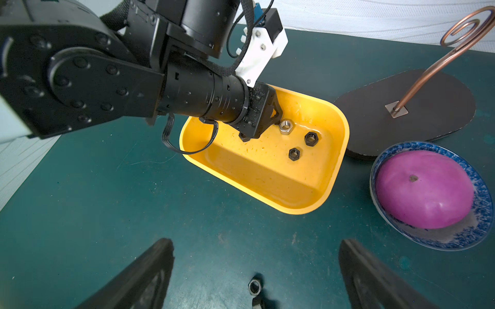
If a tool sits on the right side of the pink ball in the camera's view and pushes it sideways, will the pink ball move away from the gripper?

no

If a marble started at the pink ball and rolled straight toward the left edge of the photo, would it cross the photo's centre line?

yes

